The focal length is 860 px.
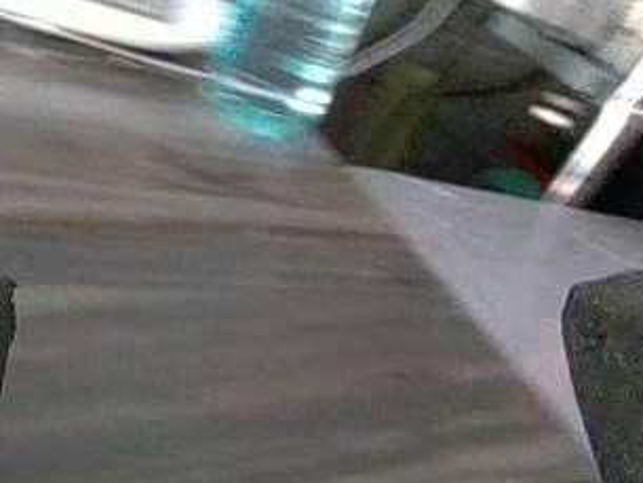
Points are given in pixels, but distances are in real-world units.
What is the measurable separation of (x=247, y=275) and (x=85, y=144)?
0.11m

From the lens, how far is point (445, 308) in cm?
40.0

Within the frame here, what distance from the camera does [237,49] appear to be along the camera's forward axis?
0.48m

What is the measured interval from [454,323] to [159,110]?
19.8 cm

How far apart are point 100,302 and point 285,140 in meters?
0.24

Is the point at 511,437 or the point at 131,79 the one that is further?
the point at 131,79

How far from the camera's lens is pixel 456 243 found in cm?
49.0

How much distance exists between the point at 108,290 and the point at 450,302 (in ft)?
0.58

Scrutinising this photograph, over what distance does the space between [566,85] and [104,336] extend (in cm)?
48.2

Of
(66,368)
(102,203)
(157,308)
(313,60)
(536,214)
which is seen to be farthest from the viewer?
(536,214)

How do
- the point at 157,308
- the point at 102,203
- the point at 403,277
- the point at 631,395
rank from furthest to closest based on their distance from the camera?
the point at 403,277
the point at 102,203
the point at 157,308
the point at 631,395

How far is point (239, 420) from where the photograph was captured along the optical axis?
0.878 ft

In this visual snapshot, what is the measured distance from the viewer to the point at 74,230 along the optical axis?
1.059ft

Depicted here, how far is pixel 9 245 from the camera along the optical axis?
294 mm

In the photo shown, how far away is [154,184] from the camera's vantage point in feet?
1.27

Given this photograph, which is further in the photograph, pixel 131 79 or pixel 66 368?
pixel 131 79

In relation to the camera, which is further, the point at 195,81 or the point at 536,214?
the point at 536,214

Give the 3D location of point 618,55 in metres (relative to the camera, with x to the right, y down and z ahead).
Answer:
(0.213, -0.135, 0.650)

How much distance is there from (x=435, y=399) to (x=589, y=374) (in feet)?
0.75

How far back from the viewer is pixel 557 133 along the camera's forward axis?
650 mm

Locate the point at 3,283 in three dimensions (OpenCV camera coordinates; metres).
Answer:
(-0.035, 0.005, 0.091)

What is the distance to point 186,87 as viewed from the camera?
20.16 inches

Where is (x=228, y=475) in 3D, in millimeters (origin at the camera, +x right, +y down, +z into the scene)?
(-27, 67, 244)
